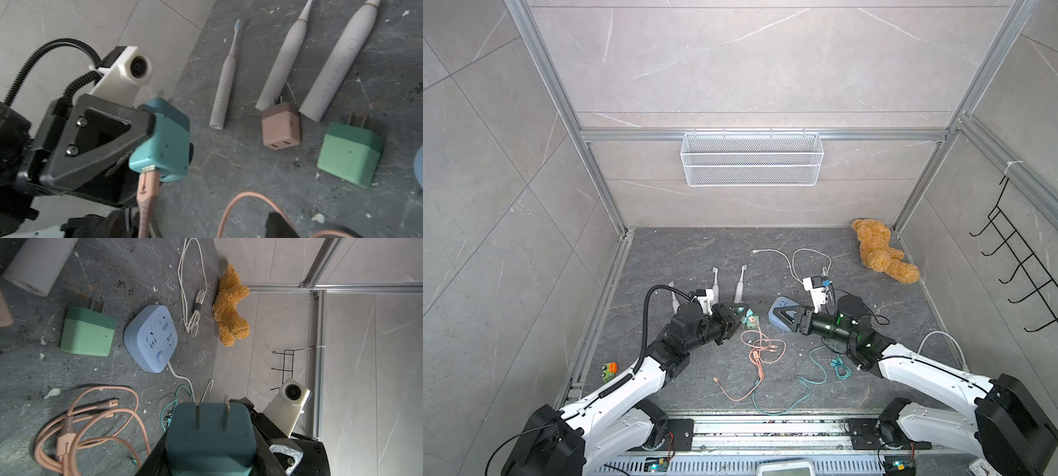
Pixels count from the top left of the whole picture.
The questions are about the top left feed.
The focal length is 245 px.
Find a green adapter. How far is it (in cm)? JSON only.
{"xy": [350, 156], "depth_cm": 21.3}
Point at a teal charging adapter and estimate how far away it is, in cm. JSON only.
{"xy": [160, 147], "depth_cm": 16.0}
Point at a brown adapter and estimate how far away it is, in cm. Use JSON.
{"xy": [280, 125], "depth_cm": 29.0}
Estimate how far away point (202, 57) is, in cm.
60.9
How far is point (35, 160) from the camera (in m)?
0.179
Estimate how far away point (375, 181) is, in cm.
21.4
